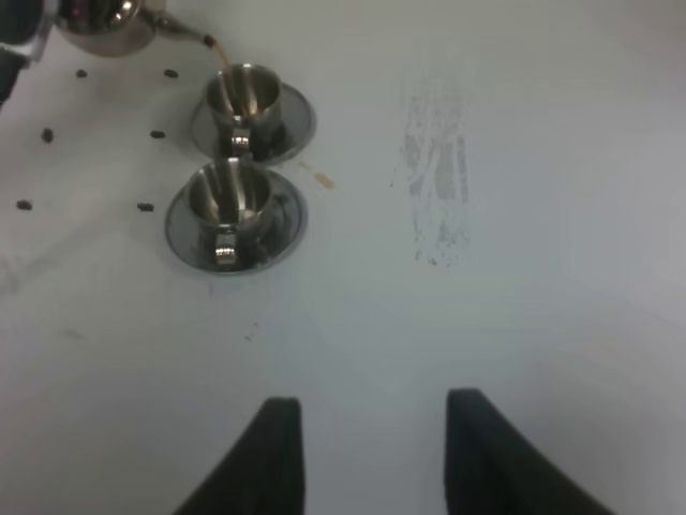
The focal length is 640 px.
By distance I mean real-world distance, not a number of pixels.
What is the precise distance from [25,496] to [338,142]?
17.07 inches

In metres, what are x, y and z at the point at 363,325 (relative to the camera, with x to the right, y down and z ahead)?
(0.014, 0.040, 0.404)

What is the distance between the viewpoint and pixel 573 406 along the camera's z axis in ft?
1.217

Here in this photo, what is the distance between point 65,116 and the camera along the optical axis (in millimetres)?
523

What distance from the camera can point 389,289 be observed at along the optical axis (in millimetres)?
420

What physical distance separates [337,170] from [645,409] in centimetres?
39.1

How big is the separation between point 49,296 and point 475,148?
0.317 m

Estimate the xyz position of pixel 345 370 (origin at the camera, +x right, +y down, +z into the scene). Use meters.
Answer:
(0.003, 0.065, 0.387)

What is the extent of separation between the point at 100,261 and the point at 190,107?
6.11 inches

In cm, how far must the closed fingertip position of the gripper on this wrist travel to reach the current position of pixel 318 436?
25.4

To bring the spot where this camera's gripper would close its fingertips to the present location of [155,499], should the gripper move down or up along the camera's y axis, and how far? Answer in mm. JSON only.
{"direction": "down", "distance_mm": 96}

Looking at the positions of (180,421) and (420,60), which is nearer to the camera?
(180,421)

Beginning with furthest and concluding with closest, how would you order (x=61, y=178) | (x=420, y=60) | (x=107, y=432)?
(x=420, y=60)
(x=61, y=178)
(x=107, y=432)

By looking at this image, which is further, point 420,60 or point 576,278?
point 420,60

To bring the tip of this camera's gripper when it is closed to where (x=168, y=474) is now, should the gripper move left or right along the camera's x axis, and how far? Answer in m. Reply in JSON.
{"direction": "left", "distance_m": 0.098}

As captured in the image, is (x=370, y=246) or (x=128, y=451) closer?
(x=128, y=451)

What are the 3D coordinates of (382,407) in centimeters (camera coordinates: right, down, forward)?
(2.4, 8.4, 37.3)

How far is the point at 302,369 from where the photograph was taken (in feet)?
1.274

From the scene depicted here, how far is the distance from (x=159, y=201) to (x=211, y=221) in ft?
0.192

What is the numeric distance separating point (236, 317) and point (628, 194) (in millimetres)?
286

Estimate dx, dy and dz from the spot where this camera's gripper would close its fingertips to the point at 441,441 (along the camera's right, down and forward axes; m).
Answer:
(0.051, 0.069, 0.240)

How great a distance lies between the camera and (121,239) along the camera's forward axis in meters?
0.450

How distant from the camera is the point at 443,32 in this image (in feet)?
1.875

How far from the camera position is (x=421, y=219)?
17.79 inches

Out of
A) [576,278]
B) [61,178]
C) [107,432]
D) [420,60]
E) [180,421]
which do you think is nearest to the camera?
[107,432]

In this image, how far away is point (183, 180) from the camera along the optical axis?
479 mm

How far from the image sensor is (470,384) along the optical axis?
0.380 metres
